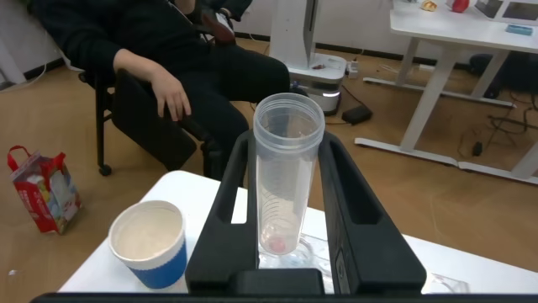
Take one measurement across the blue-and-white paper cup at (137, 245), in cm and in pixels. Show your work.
Real size: about 7.1 cm
Edge pixels: (111, 248), (184, 242)
Size in pixels = sqrt((184 - 111)^2 + (248 - 242)^2) = 73 px
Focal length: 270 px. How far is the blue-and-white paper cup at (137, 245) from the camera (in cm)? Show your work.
Depth = focal length * real size / size in pixels = 270 * 7.1 / 73 = 26.3 cm
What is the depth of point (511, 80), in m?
2.367
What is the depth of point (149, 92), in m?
0.907
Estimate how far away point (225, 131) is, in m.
0.894
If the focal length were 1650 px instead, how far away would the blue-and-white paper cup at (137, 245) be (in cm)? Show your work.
Depth = focal length * real size / size in pixels = 1650 * 7.1 / 73 = 160.5 cm
